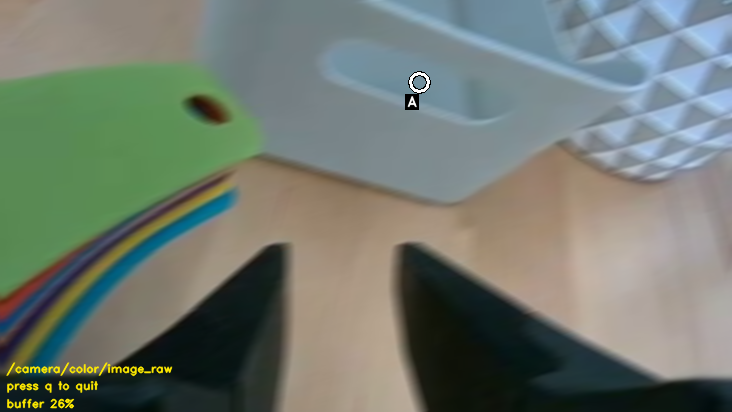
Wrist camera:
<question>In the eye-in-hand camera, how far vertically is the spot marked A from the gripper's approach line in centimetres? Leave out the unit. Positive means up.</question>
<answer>+0.9</answer>
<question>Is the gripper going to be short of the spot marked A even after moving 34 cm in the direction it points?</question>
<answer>nope</answer>
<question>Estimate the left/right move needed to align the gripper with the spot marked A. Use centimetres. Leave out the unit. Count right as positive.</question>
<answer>+4.9</answer>
